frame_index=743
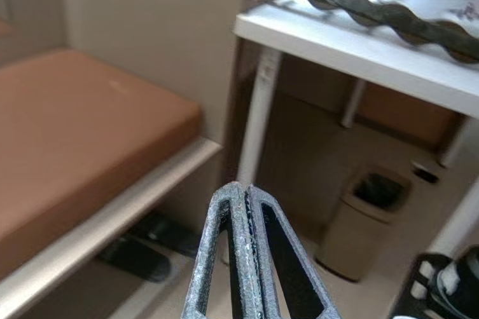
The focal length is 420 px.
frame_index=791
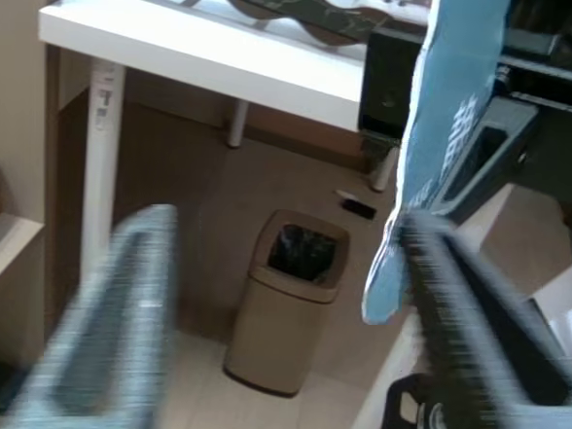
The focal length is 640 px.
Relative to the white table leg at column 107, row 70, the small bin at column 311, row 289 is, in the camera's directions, 275 mm right, 270 mm down and 340 mm forward.
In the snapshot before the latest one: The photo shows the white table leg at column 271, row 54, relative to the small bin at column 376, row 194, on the left.
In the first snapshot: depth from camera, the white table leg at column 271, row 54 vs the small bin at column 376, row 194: closer
